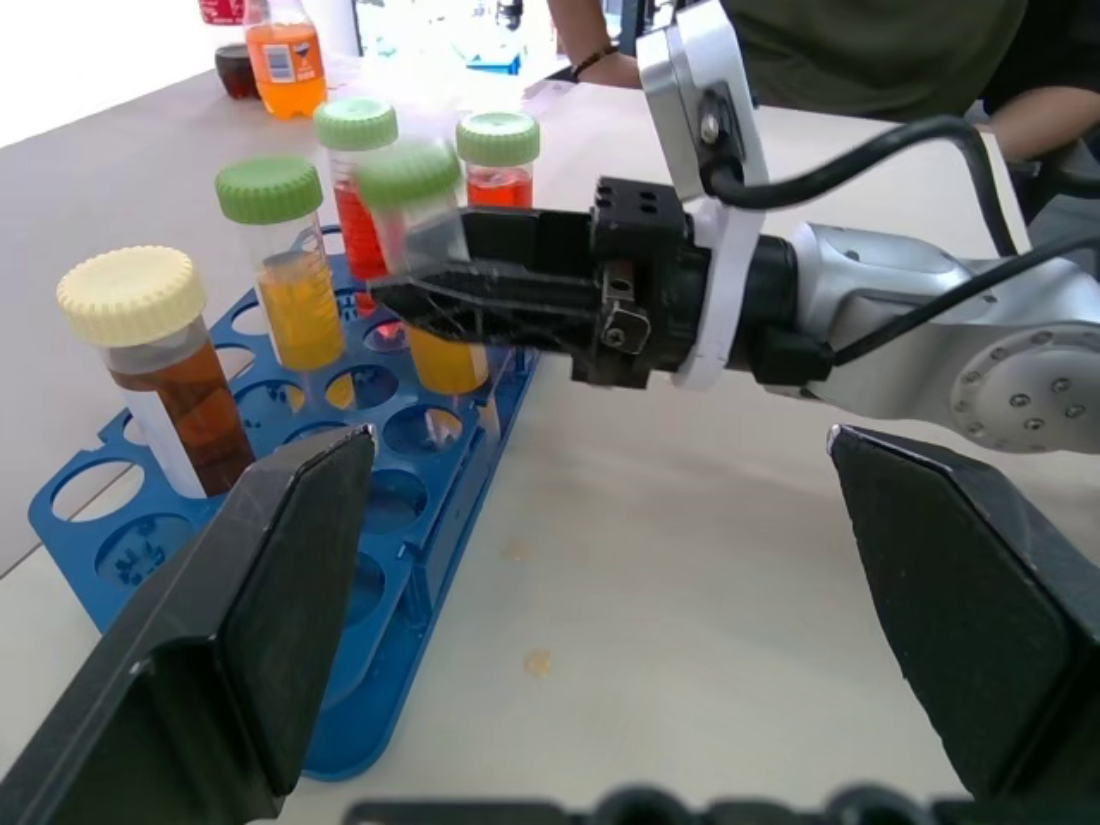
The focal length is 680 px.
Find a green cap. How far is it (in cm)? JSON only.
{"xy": [262, 189], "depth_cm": 21.7}
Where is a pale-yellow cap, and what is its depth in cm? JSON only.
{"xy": [131, 296], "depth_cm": 17.7}
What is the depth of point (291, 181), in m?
0.22
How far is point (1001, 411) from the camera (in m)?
0.21
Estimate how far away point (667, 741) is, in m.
0.21
